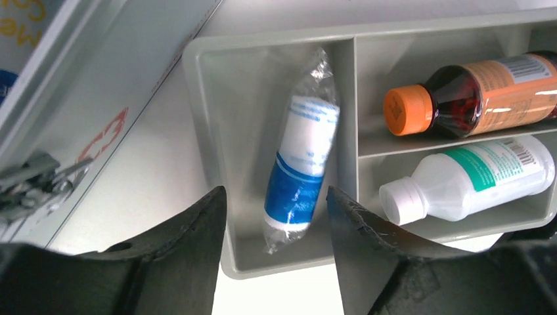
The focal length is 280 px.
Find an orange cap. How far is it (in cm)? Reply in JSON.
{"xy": [408, 110], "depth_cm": 15.9}
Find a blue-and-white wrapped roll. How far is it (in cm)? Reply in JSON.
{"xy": [298, 158], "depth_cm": 16.1}
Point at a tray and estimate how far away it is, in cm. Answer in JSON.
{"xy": [276, 41], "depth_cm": 14.0}
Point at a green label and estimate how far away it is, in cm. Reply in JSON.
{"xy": [481, 172], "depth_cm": 17.2}
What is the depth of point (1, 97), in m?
0.105
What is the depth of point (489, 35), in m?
0.189
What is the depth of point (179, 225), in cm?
9.2
